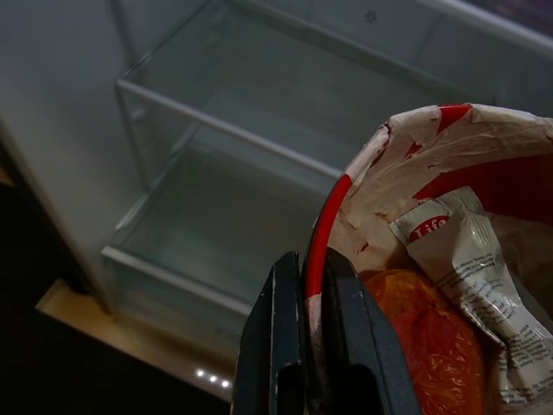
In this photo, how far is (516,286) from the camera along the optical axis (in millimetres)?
133

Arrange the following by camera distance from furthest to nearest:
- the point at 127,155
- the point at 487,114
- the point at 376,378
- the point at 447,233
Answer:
the point at 127,155
the point at 447,233
the point at 487,114
the point at 376,378

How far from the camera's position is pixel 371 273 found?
0.441ft

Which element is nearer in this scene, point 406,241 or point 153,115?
point 406,241

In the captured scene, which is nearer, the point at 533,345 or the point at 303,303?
the point at 303,303

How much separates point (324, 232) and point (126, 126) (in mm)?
400

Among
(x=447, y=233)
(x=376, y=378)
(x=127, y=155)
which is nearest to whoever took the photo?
(x=376, y=378)

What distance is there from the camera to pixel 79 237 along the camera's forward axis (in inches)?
16.55

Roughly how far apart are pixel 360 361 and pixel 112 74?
380 millimetres

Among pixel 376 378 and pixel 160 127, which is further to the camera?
pixel 160 127

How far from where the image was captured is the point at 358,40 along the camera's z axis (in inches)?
19.94

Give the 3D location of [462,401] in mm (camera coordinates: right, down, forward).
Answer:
(60, 63, 110)

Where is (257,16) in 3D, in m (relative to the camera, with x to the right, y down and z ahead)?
(-0.027, -0.289, 0.534)

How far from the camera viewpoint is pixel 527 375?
113 mm

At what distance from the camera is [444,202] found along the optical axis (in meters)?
0.13

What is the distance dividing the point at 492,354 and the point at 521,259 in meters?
0.04

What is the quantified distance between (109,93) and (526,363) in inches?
15.60

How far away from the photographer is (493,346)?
119 mm

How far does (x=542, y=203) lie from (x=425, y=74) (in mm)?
439

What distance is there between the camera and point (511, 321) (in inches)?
4.64

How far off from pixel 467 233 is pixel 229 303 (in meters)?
0.37

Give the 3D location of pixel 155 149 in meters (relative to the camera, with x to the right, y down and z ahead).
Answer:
(-0.177, -0.080, 0.511)

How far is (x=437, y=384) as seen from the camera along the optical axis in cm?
10.9
